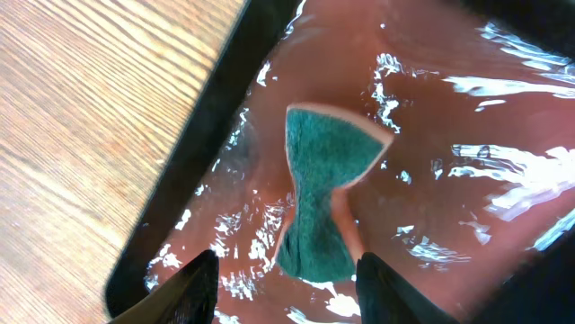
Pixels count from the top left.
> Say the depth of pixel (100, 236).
roughly 237mm
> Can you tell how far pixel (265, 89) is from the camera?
roughly 171mm
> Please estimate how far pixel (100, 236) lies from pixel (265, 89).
roughly 186mm
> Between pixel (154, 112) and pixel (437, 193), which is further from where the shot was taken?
pixel (154, 112)
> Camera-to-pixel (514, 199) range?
roughly 146mm
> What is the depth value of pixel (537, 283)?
roughly 140mm
